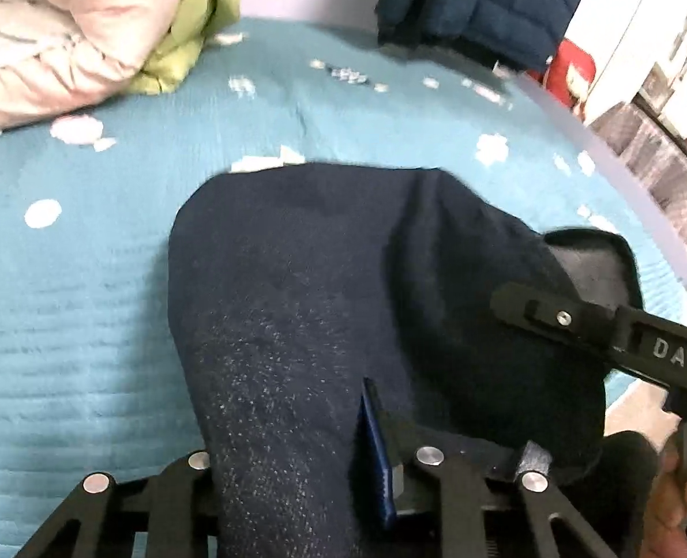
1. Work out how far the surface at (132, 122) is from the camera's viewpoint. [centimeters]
37.4 cm.
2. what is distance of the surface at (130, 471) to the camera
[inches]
6.6 in.
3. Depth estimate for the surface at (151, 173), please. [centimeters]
33.0 cm.
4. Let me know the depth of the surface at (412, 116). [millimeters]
589 mm.
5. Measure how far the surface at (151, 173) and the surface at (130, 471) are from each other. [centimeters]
29.6 cm.
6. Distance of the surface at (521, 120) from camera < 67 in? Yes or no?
Yes.
